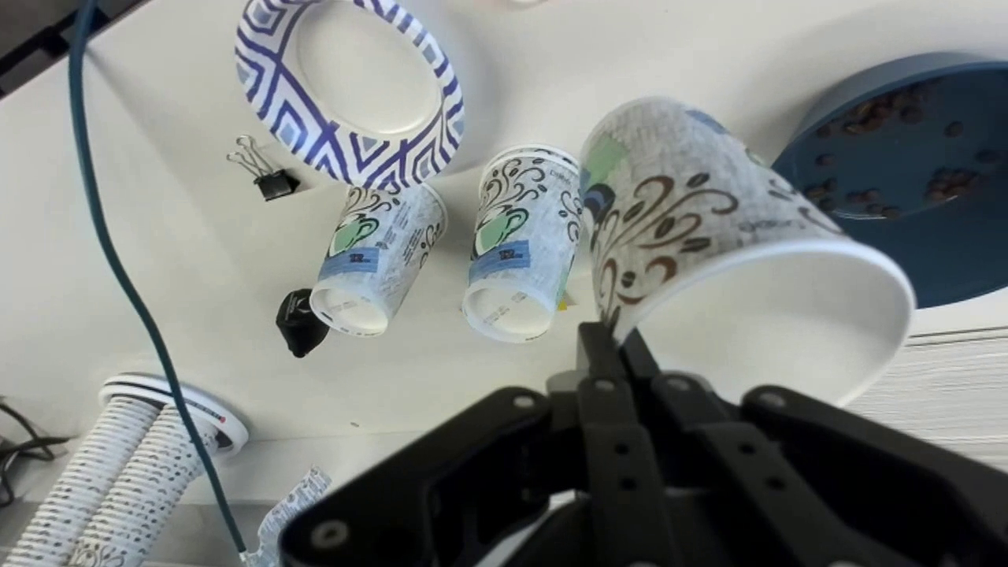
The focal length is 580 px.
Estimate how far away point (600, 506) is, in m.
0.083
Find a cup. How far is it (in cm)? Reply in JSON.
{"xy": [394, 223], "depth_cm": 44.4}
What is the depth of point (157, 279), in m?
0.682
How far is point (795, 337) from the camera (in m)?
0.193
